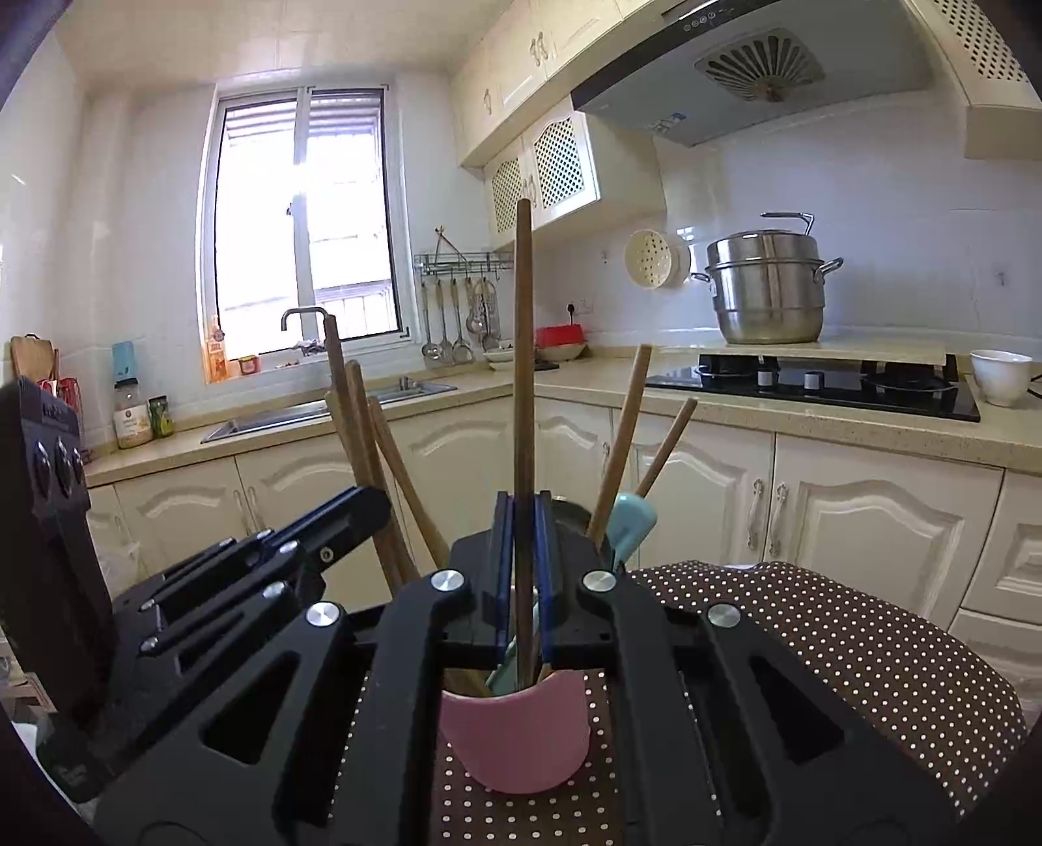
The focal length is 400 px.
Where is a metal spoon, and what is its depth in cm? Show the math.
Location: (461, 351)
Endpoints: (455, 280), (464, 363)
Span in pixels = sqrt((464 - 455)**2 + (363 - 280)**2) = 83 px
True span ~ 36.6 cm
Distance = focal length * true span / span in pixels = 400 * 36.6 / 83 = 176.4 cm
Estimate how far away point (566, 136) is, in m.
1.151
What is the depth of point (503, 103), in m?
1.213
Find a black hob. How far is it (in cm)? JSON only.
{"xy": [833, 386], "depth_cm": 57.6}
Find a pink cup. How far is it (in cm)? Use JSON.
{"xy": [526, 741], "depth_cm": 12.9}
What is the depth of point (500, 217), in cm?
163.4
